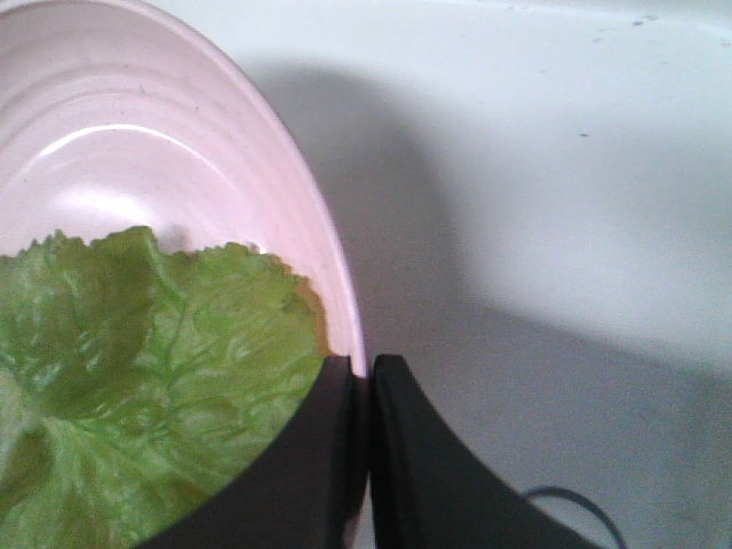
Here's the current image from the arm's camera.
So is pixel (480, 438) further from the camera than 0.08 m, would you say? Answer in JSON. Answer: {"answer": true}
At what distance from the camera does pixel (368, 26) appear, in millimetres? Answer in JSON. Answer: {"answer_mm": 218}
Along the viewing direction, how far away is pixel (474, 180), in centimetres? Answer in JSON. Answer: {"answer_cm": 19.5}
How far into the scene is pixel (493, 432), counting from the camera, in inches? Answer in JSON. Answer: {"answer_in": 7.1}
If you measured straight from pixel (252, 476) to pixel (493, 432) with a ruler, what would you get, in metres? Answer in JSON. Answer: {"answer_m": 0.123}
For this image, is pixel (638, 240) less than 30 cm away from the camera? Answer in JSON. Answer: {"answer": true}
